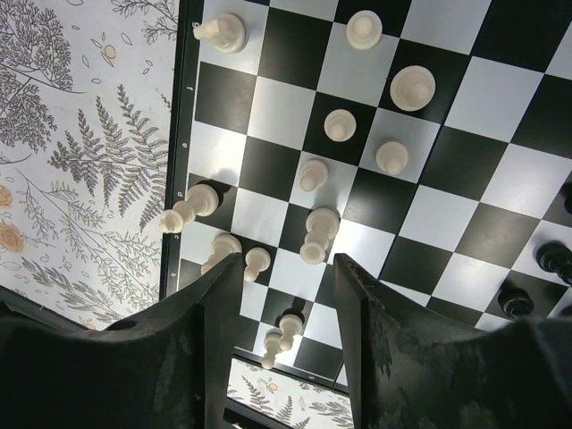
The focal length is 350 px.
In a horizontally flipped copy of this image, which side of the white pawn at (x=323, y=222) would the black pawn at (x=552, y=256) be on, left or right? Format: JSON
Answer: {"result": "left"}
To wedge a folded napkin into the gap between the black pawn at (x=552, y=256) and the cream-white pawn at (x=256, y=259), which side of the black pawn at (x=552, y=256) should it go against, from the camera's view: right or left? Format: JSON
Answer: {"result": "left"}
